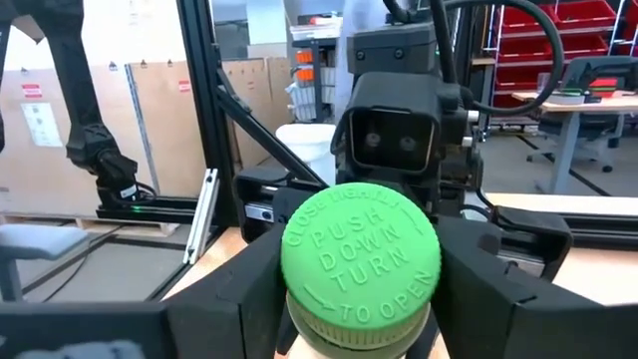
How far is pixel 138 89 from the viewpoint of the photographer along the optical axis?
1928 mm

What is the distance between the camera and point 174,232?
7.354ft

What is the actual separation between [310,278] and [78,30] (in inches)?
28.42

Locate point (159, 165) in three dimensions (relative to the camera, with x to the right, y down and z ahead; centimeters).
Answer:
(-106.2, -10.7, 211.9)

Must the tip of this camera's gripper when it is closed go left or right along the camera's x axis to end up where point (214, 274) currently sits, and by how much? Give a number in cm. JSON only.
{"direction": "left", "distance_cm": 3.3}

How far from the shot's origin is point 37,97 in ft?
6.436

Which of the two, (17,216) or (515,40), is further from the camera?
(515,40)

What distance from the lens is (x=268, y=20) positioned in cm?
378.8

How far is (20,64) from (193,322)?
2710 mm

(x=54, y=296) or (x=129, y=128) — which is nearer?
(x=54, y=296)

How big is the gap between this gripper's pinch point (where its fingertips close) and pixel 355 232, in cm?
2.6

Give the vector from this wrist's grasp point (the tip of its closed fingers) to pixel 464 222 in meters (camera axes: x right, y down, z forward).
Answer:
(0.060, 0.002, 0.049)

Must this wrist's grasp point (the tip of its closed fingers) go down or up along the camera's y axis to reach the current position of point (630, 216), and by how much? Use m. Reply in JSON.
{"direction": "down", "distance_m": 0.035}

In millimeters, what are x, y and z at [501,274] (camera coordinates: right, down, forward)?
(39, 20, 68)

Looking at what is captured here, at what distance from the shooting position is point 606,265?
408mm

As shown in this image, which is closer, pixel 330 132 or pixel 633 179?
pixel 330 132

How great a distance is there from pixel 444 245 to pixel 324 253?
33 millimetres

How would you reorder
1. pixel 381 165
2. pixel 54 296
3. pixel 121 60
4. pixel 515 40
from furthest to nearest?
1. pixel 515 40
2. pixel 121 60
3. pixel 54 296
4. pixel 381 165

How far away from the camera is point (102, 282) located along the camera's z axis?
5.775 ft

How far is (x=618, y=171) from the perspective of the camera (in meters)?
2.734

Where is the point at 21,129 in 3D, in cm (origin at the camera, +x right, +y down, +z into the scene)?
(-192.8, -33.5, 204.9)

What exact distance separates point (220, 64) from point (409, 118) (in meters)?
0.388

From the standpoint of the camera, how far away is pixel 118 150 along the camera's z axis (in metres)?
0.605

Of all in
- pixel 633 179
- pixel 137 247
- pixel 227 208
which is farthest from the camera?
pixel 633 179

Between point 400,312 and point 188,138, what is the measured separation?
2563 millimetres

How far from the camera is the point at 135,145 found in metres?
1.985

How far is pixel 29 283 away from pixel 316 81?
2.185 meters
